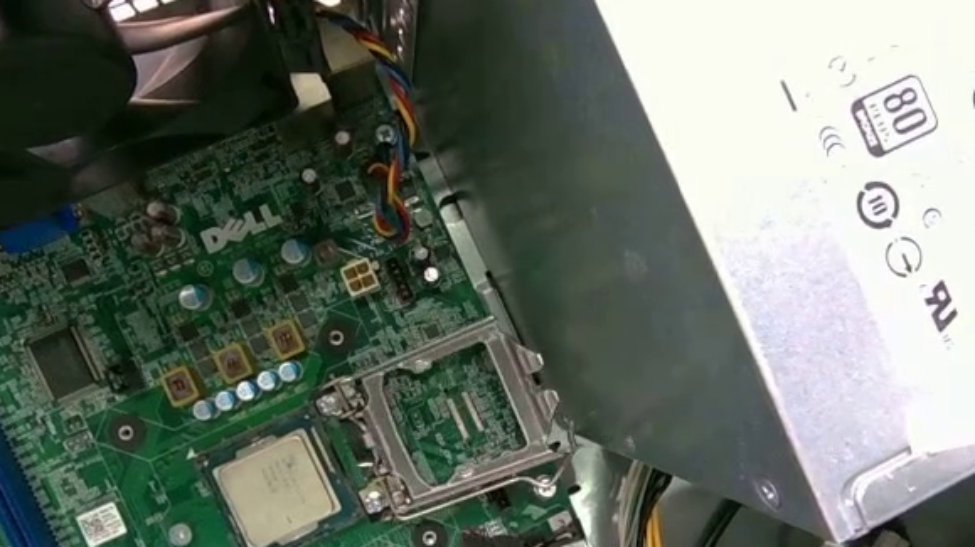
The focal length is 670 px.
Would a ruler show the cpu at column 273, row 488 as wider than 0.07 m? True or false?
false
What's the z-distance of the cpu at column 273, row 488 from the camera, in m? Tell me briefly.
Close to 0.217 m.
